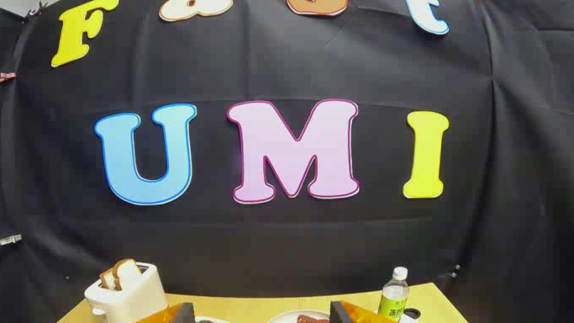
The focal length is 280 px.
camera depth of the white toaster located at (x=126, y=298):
47.7 cm
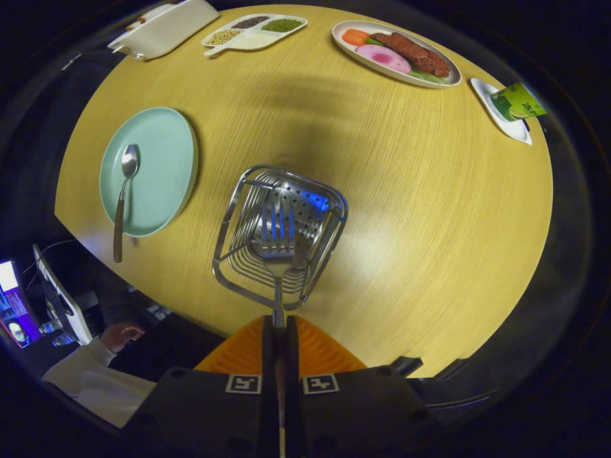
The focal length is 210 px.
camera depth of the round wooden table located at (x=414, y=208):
22.0 cm
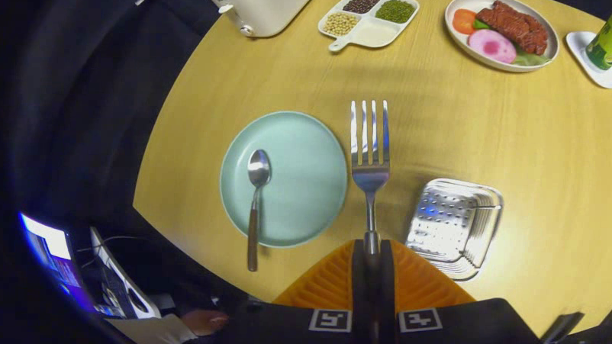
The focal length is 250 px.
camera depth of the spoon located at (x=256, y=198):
35.1 cm
